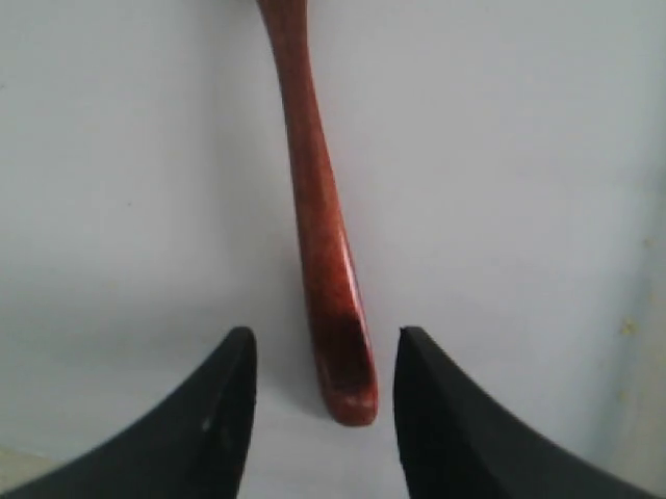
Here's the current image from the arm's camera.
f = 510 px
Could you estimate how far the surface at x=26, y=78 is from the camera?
0.137 m
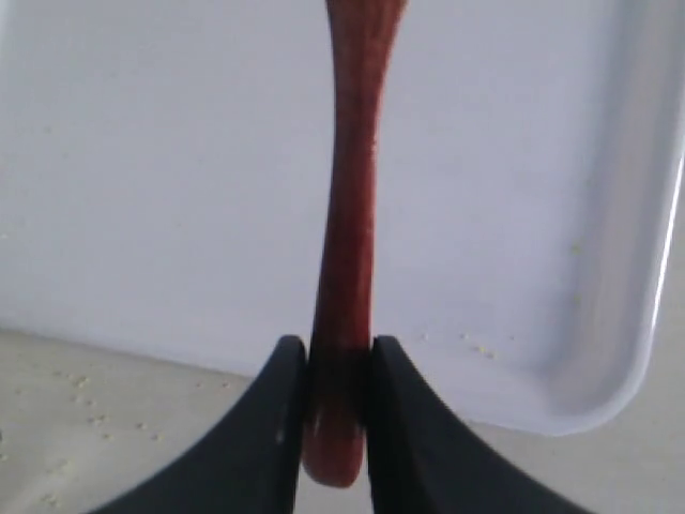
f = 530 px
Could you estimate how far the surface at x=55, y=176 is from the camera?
0.194 m
